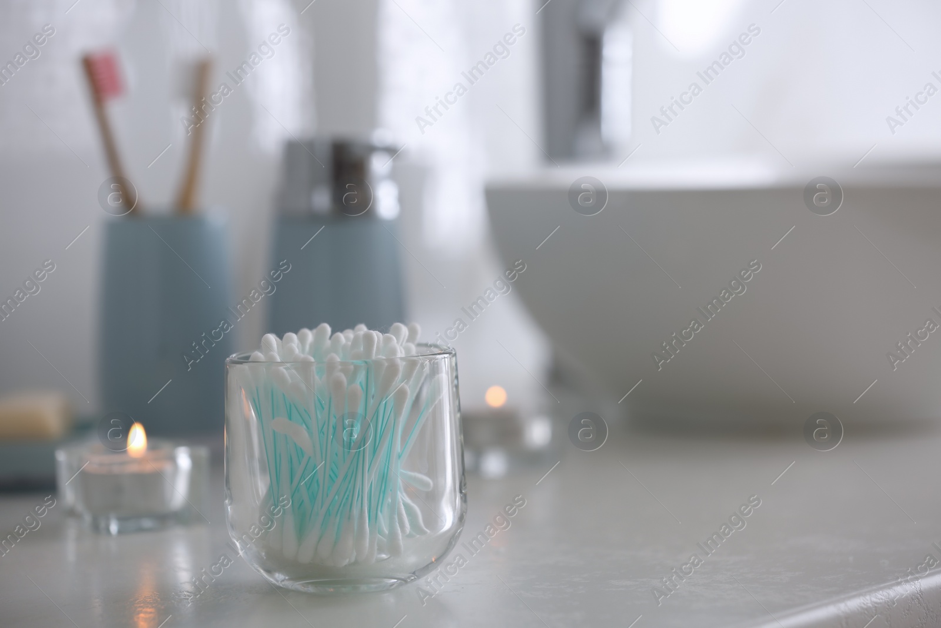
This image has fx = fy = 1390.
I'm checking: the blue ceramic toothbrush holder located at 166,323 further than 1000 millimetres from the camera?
no
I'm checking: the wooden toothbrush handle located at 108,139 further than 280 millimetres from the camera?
yes
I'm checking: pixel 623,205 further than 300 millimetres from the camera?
yes
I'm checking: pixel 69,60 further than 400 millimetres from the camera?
yes
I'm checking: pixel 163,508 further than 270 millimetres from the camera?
yes
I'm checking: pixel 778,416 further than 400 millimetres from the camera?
yes
